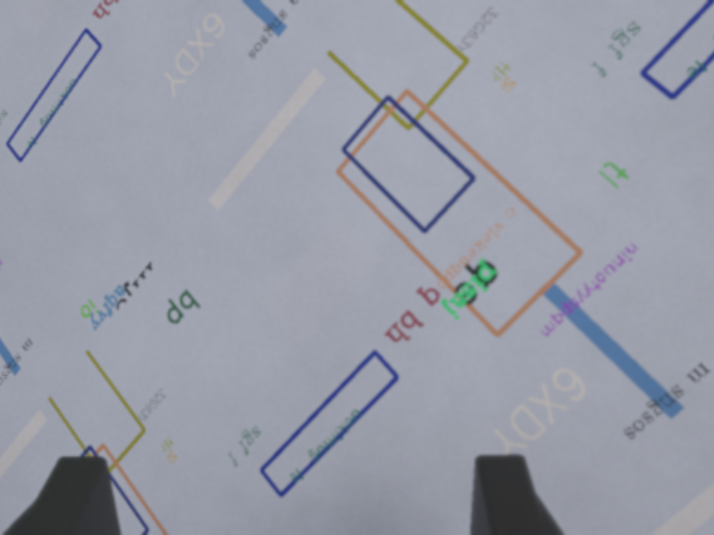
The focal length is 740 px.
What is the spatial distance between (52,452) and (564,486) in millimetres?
100

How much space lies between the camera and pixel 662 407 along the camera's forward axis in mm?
104

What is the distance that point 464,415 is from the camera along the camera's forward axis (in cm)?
11.5

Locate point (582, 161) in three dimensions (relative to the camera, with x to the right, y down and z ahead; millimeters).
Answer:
(33, -16, 110)

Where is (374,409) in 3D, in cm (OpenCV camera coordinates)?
(0.3, 2.3, 12.1)

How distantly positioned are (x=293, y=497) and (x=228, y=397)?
0.021 metres

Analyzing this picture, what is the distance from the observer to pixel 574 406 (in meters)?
0.109

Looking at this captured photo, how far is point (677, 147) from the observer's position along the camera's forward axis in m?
0.105

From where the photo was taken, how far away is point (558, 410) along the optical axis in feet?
0.361

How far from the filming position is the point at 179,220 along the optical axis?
5.43 inches

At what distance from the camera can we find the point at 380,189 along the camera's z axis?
0.122 metres

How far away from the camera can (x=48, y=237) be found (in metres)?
0.151

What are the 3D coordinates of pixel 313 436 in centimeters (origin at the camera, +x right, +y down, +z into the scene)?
(-0.7, 2.9, 12.6)

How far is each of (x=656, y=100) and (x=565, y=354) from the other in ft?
0.126

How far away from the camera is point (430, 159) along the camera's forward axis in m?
0.119

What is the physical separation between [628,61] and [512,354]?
0.150 feet

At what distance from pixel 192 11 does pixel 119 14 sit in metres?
0.017
